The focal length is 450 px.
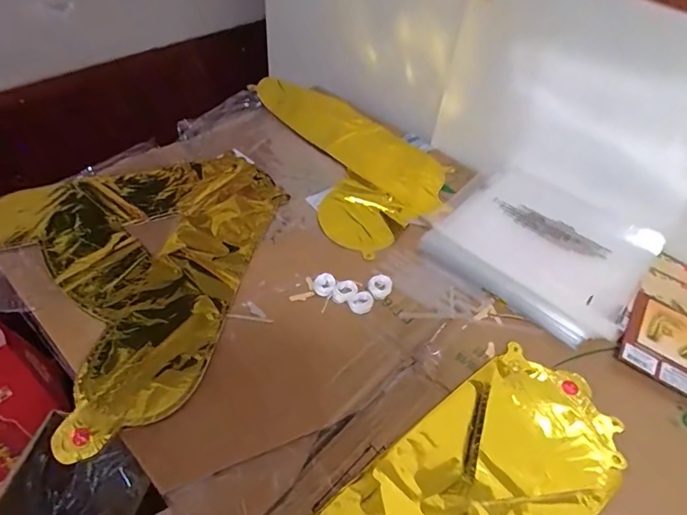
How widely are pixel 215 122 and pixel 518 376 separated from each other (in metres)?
0.575

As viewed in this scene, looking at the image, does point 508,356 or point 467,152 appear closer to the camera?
point 508,356

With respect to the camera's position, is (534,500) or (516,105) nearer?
(534,500)

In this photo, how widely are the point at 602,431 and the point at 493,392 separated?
102 millimetres

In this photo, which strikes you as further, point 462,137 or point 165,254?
point 462,137

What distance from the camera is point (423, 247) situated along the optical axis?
0.556m

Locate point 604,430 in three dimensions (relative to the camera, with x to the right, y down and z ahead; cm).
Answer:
(23.8, 15.9, 41.5)

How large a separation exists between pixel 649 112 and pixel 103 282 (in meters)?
0.660

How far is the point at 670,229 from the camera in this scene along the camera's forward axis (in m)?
0.585

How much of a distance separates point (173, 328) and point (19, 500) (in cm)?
71.5

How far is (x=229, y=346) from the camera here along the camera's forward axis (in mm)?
442

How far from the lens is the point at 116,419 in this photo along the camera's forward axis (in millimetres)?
378

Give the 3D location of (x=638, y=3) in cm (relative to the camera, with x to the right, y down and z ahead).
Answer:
(31.1, -26.8, 50.9)

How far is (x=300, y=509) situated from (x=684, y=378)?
15.58 inches

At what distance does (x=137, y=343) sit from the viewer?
0.436 m

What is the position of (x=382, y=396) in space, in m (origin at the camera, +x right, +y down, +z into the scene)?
(0.036, 0.133, 0.425)

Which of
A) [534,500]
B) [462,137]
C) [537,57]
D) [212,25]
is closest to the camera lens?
[534,500]

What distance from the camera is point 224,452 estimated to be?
375 mm

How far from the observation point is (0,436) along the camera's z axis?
0.907 metres

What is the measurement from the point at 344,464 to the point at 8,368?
0.823 metres

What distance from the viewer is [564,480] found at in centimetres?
37.7

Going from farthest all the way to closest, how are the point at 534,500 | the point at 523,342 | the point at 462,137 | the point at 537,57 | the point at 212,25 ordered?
the point at 212,25 > the point at 462,137 > the point at 537,57 > the point at 523,342 > the point at 534,500

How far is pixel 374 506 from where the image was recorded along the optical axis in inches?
13.72
